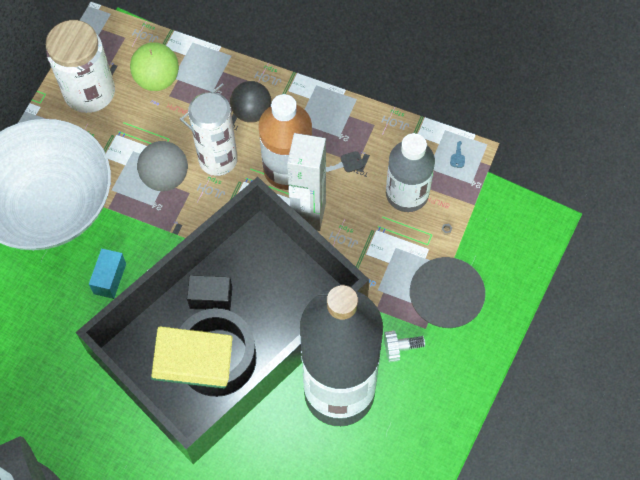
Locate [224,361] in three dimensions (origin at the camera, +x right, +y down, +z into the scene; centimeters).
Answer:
(-11.3, 14.3, 133.6)

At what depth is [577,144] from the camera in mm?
2362

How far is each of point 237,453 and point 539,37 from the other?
143.0cm

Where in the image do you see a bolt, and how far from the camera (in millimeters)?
(400, 345), 1399 millimeters

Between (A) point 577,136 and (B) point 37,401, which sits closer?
(B) point 37,401

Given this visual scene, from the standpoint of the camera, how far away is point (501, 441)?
2.101 m

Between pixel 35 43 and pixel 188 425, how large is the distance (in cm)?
78.2

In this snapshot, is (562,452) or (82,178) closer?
(82,178)

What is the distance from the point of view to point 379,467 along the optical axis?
1.363m

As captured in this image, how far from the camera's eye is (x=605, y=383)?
2146 mm

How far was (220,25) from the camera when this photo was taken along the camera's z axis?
2.492 m

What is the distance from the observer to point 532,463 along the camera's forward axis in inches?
82.03

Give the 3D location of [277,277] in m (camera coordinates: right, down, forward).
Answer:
(-0.055, 0.048, 1.463)

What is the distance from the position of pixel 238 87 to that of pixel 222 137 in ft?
0.385

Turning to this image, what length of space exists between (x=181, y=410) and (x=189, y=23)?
1.306m

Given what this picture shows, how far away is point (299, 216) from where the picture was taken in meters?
1.419

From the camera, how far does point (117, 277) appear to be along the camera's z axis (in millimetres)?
1448

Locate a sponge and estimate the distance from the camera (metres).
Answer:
(192,357), 1.330 metres

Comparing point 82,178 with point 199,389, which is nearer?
point 199,389
